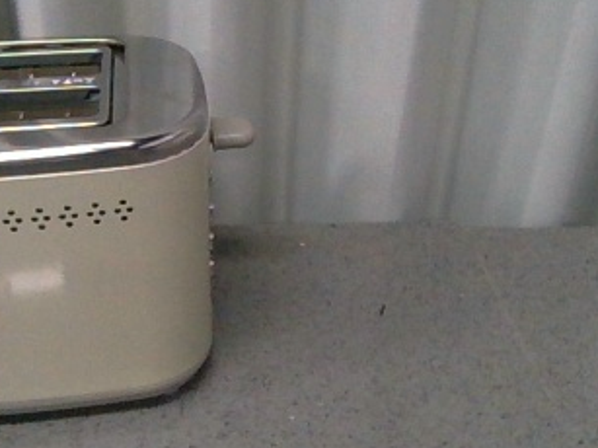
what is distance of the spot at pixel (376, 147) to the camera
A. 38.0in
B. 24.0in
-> B
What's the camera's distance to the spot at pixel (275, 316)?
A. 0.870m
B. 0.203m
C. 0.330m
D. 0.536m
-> D
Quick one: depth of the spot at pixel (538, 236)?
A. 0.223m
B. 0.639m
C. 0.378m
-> B
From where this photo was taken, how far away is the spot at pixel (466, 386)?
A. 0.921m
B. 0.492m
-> B
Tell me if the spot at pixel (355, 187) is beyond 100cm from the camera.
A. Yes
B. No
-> B
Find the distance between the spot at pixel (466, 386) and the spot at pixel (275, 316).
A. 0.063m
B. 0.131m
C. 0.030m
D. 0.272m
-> B
